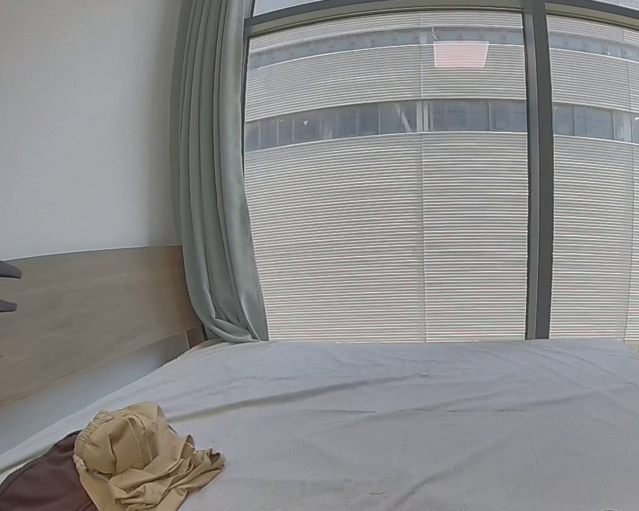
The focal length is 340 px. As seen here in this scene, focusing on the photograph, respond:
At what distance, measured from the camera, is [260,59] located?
1842 mm

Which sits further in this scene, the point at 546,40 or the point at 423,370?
the point at 546,40

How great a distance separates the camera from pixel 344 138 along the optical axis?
1.66m

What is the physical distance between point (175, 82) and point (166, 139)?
1.010 ft

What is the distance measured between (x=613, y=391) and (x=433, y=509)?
25.45 inches

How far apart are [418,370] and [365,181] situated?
3.099ft

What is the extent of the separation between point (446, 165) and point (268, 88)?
38.98 inches

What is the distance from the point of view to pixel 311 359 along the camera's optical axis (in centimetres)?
127.4

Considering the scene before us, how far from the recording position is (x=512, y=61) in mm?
1414

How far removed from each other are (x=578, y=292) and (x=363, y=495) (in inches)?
52.19

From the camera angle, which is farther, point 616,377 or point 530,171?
point 530,171

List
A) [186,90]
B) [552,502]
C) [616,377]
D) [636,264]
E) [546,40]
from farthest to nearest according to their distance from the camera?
[186,90], [546,40], [636,264], [616,377], [552,502]

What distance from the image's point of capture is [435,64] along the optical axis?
1531 millimetres

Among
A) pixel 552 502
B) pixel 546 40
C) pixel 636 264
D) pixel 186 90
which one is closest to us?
pixel 552 502

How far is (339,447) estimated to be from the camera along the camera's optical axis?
2.029 ft

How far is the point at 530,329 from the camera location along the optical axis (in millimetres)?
1287

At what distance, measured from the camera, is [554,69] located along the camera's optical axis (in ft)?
4.19

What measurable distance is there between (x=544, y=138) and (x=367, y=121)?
31.48 inches

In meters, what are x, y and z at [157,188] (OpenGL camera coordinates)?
(-0.769, 0.330, -1.662)

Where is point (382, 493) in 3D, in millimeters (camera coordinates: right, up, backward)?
(79, -373, -452)

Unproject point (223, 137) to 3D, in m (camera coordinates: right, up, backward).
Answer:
(-0.456, 0.543, -1.646)

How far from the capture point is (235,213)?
1.66 meters

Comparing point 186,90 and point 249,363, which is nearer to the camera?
point 249,363
